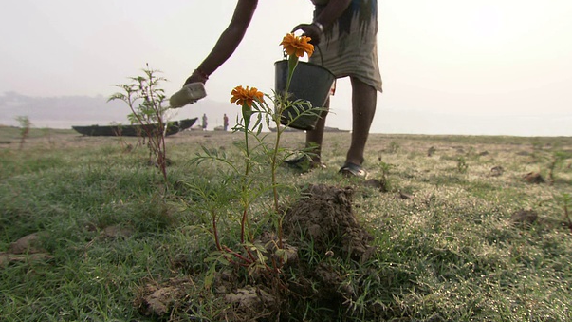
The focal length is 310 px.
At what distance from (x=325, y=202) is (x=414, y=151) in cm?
486

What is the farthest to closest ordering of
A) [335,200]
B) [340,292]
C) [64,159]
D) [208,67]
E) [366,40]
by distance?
[64,159] > [366,40] > [208,67] > [335,200] > [340,292]

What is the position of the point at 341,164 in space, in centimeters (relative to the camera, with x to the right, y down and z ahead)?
(69, 5, 377)

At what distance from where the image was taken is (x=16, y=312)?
3.90ft

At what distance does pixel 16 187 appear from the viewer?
94.5 inches

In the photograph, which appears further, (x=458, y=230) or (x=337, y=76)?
(x=337, y=76)

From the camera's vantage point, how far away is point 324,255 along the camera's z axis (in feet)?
4.30

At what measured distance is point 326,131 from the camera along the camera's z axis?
558 inches

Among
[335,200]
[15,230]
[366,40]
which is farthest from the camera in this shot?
[366,40]

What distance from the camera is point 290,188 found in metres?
0.94

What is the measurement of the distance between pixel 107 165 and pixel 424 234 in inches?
112

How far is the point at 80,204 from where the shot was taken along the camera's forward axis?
6.94ft

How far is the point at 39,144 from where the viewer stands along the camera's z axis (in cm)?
644

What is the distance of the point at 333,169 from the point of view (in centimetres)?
323

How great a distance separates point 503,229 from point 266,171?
5.00 ft

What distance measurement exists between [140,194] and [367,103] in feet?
7.36

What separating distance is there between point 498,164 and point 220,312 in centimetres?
452

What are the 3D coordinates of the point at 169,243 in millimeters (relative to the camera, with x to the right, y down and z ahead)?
(-600, 425, 1572)

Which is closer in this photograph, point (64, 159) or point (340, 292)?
point (340, 292)

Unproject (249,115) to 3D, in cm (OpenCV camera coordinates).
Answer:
(-10, -13, 86)

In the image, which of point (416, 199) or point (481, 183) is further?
point (481, 183)

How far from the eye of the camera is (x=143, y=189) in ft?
7.73

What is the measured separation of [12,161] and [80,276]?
3420mm
